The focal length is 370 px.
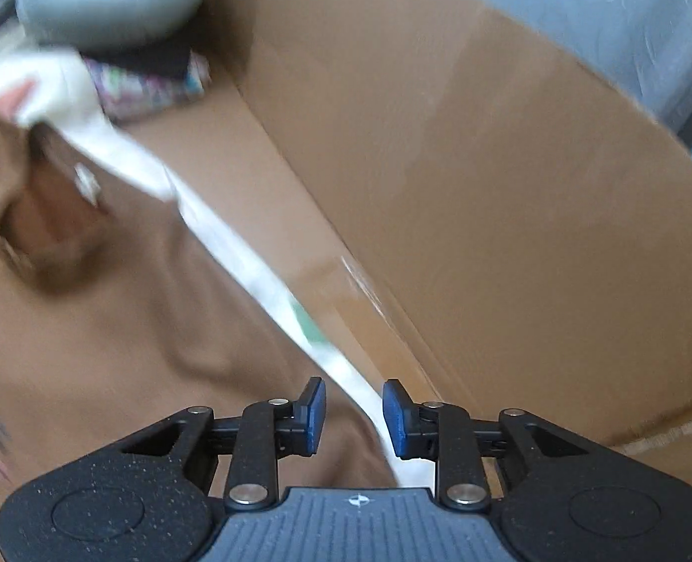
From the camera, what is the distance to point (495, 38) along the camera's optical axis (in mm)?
139

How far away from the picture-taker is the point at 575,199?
0.420ft

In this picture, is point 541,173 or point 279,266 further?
point 279,266

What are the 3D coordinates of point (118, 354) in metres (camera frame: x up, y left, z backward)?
(-0.037, 0.118, -0.163)

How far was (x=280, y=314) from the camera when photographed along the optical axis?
8.35 inches

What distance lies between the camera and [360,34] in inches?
8.72

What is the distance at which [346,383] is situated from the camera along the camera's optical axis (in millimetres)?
200

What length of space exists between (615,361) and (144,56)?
492 mm

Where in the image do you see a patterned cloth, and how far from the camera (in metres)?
(150, 86), 0.333 metres

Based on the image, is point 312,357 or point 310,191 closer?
point 312,357

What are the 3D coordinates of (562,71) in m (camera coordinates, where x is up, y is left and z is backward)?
(0.089, -0.089, -0.117)

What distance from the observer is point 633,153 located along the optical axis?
0.101 meters

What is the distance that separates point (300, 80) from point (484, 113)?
0.210 metres

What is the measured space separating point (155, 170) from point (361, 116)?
0.158 meters

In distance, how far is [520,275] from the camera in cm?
15.9

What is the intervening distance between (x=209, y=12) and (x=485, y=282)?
0.473 meters

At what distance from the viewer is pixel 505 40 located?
0.136 m

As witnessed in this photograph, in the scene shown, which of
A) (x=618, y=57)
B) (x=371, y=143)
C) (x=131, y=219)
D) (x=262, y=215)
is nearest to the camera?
(x=618, y=57)

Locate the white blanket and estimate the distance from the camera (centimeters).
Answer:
(275, 280), 22.6 centimeters
